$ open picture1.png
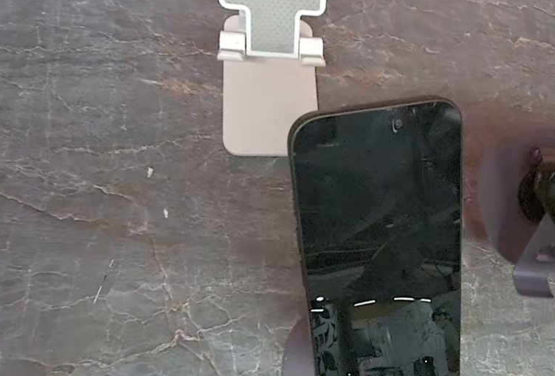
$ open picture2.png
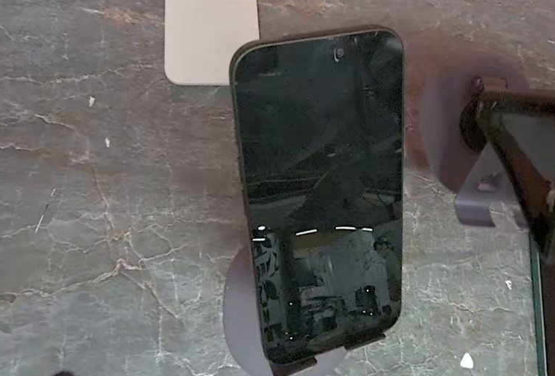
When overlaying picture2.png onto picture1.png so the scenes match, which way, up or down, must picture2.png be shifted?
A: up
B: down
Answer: B
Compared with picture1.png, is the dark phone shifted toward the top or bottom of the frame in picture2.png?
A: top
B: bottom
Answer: A
